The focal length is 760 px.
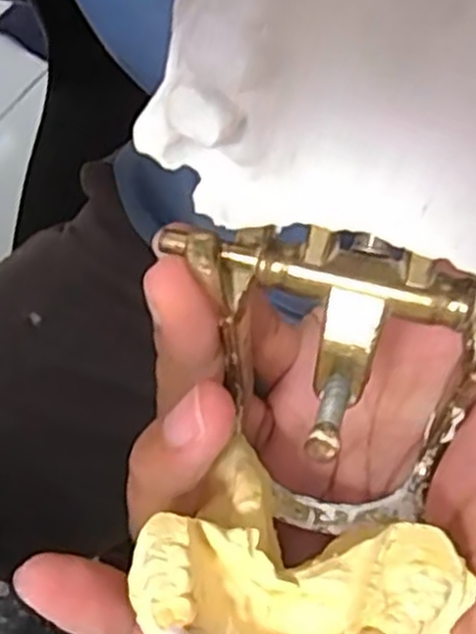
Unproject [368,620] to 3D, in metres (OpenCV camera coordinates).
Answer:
(0.023, 0.053, 0.129)

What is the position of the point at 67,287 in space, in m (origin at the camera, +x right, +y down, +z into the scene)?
(-0.106, -0.017, 0.467)

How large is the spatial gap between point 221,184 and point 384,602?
77 millimetres

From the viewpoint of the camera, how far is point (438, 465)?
16.4cm

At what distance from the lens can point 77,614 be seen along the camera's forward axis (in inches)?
5.69

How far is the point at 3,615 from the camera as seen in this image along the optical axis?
0.487 ft

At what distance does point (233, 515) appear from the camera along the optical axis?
6.02 inches

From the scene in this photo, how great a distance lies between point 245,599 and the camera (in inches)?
5.56

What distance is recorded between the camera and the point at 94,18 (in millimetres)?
299

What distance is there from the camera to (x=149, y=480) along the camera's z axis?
0.491ft

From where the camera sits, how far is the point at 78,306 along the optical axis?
46.5 centimetres

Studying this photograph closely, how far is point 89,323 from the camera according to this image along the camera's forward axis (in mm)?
467

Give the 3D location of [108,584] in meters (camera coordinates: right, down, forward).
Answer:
(-0.026, 0.055, 0.150)
